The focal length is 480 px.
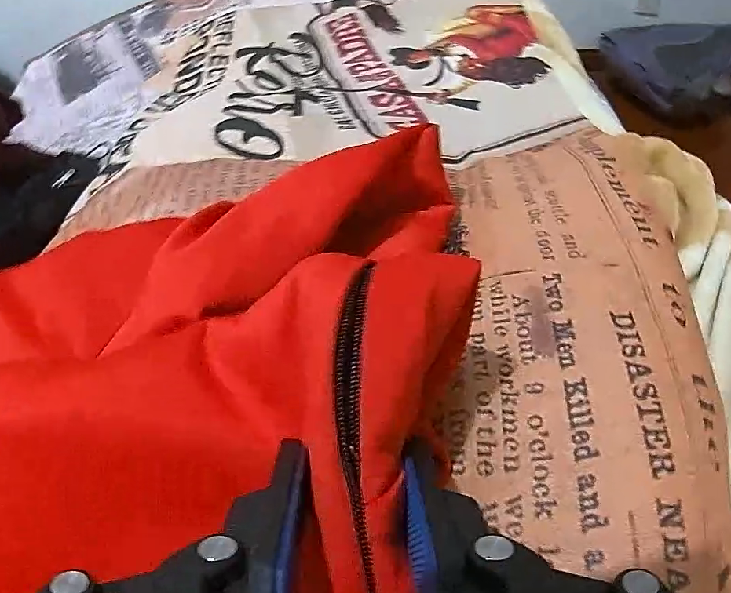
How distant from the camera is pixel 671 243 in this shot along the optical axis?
19.1cm

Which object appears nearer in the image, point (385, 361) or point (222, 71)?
point (385, 361)

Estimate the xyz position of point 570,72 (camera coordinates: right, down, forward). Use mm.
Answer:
(203, -226, 414)

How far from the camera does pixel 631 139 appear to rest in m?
0.27

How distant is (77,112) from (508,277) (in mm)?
580

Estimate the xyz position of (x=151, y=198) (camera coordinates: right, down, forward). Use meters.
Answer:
(-0.151, -0.072, 0.316)

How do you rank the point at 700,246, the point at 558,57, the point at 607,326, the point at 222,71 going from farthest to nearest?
the point at 222,71
the point at 558,57
the point at 700,246
the point at 607,326

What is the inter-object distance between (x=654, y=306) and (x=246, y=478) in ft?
0.51

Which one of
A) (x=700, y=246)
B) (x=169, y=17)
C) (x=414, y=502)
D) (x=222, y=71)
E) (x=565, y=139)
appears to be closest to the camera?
(x=414, y=502)

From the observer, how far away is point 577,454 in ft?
0.41

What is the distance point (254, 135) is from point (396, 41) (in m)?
0.23

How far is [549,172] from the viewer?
0.25 metres

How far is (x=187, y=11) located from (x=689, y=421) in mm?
732

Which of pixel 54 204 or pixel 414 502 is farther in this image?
pixel 54 204

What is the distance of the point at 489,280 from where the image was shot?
0.19m

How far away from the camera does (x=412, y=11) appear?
0.49 m

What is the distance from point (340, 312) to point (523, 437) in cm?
6.7

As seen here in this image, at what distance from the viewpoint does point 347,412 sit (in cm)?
10.7

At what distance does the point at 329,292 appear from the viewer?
12.7cm

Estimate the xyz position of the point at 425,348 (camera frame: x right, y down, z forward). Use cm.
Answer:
(1.5, 1.3, 11.7)

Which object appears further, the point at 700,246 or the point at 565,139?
the point at 565,139

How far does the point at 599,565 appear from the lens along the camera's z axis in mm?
100

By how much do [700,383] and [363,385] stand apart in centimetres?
12.4
